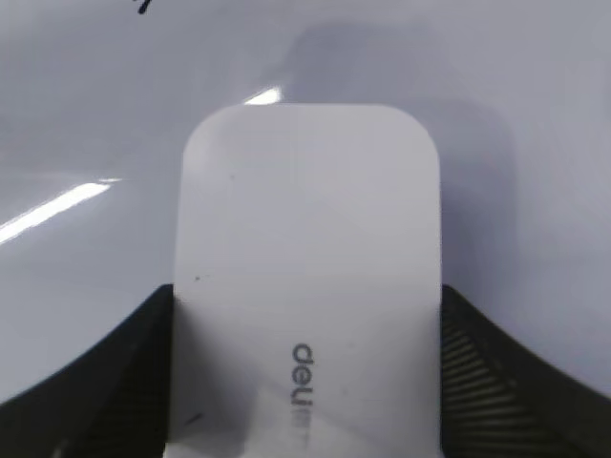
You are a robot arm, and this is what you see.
**i need the depth for the white block located at x=310, y=277**
10.6 centimetres

**how far behind point x=546, y=203, depth-wise, is point x=49, y=72?**
4.6 centimetres

**How far from the camera would you say point x=17, y=128 is?**
19.2 centimetres

**Point x=545, y=57 is how far from the white block located at x=310, y=277?**
11.2 centimetres

